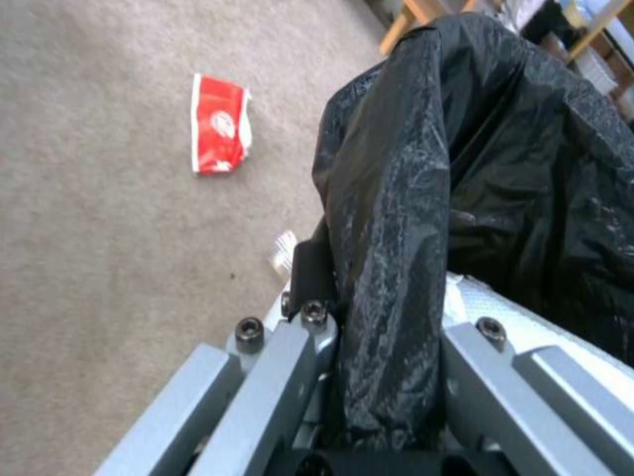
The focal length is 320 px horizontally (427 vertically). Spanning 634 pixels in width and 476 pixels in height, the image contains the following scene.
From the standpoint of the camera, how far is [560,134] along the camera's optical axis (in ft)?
0.575

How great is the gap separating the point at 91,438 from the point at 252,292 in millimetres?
230

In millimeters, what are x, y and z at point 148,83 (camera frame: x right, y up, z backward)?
(-278, 191, -533)

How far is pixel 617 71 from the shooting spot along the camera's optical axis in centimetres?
243.1

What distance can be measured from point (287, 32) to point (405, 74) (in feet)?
2.679

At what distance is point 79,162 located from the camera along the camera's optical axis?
424 millimetres

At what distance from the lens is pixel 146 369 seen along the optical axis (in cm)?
37.5

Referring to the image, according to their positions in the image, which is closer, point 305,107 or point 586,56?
point 305,107

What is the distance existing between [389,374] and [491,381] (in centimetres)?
2.2

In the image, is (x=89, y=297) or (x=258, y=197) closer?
(x=89, y=297)

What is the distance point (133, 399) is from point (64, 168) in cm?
24.0

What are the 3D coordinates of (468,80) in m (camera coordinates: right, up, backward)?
(0.071, 0.055, -0.150)

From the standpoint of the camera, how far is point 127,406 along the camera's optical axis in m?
0.352

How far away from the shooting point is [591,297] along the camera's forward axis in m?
0.198

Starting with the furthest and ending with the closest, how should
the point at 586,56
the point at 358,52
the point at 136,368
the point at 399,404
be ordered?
the point at 586,56, the point at 358,52, the point at 136,368, the point at 399,404

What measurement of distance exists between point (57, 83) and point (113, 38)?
0.398ft

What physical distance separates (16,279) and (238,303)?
0.245 m

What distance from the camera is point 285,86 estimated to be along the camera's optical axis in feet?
2.427

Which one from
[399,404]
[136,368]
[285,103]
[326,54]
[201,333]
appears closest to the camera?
[399,404]

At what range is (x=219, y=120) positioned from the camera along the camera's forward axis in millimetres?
551

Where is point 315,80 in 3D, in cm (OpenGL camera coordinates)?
(-0.5, 29.7, -81.6)

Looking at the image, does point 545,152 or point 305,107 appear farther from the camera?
point 305,107

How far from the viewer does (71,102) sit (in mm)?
450
